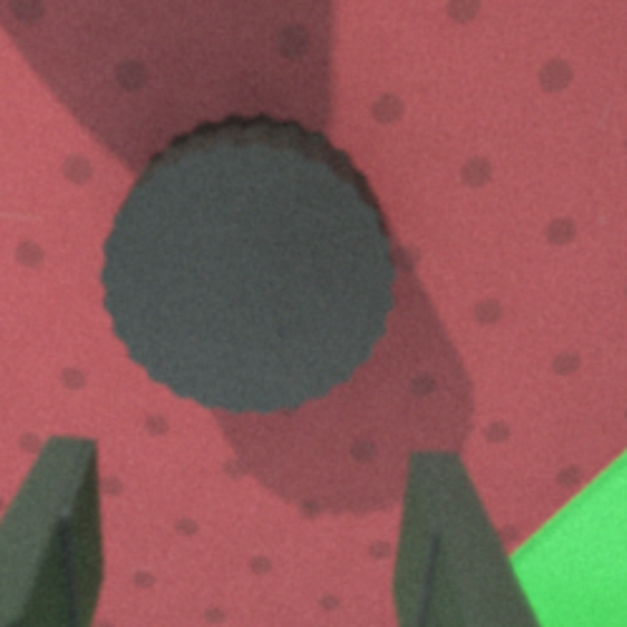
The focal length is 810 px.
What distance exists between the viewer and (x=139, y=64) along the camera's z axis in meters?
0.15

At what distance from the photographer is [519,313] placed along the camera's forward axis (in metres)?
0.18

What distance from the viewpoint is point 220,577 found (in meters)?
0.21

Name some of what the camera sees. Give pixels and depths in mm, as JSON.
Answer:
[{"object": "cap", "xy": [248, 265], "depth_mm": 147}]

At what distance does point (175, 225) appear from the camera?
0.14 meters
